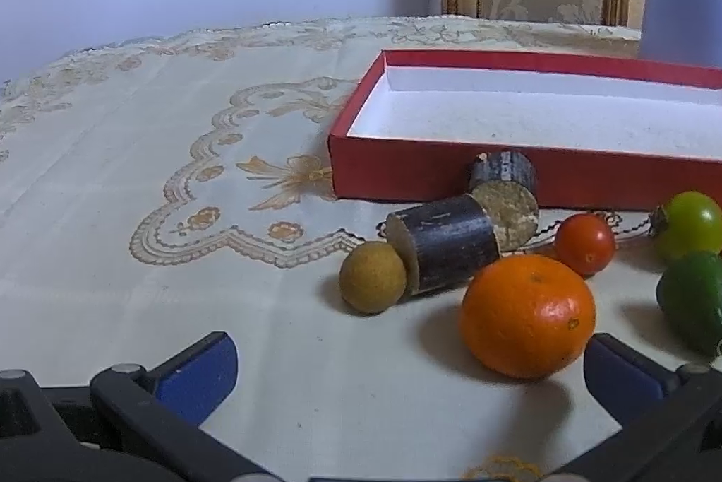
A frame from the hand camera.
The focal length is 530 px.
- vertically in the picture, does the red tray at (596, 181) go down or up to reach the orange at (527, 316)?
a: up
b: down
- b: down
- Which horizontal direction in the frame leads the orange at (527, 316) to the large green tomato at (692, 226)?
a: right
b: left
- a: right
- Relative to the red tray at (596, 181), is the orange at (527, 316) closer to or farther from the camera?
a: closer
b: farther
- a: closer
- On screen, relative to the dark green oval fruit at (701, 303), is the large green tomato at (692, 226) up or down?
a: down
b: up
- b: up
- select one, left or right: which side of the orange at (527, 316) is the dark green oval fruit at (701, 303) on in the picture?
a: right
b: left
- a: right
